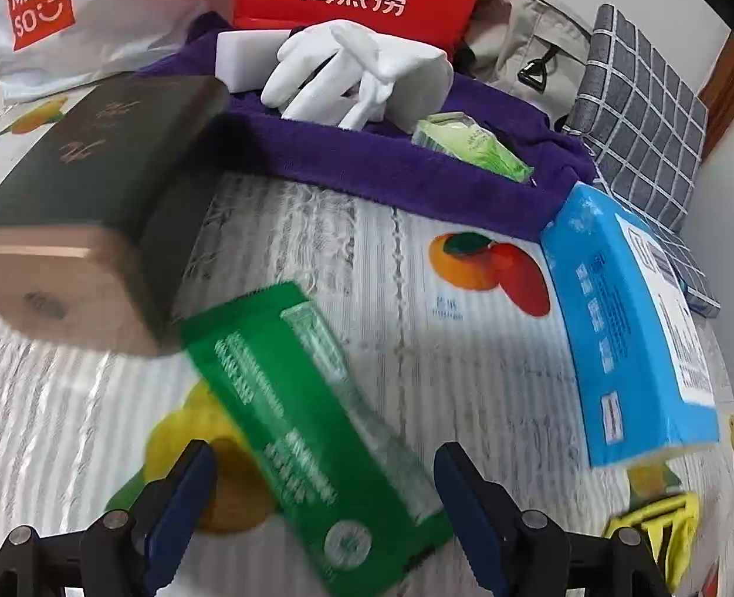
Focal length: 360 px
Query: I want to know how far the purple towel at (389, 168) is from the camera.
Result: Approximately 19 centimetres.
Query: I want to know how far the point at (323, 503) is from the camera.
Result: Approximately 11 centimetres.
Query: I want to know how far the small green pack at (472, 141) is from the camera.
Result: Approximately 22 centimetres.
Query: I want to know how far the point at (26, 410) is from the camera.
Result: Approximately 9 centimetres.
